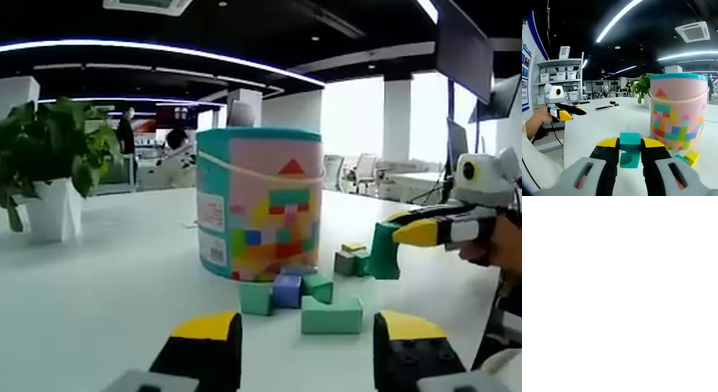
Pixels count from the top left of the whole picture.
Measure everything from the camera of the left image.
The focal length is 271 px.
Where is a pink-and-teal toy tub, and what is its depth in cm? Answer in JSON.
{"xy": [258, 203], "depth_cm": 33.1}
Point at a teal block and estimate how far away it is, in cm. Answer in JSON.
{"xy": [385, 259], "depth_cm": 27.2}
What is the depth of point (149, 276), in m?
0.330
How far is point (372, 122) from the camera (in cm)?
511.0
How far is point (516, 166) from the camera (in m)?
0.257
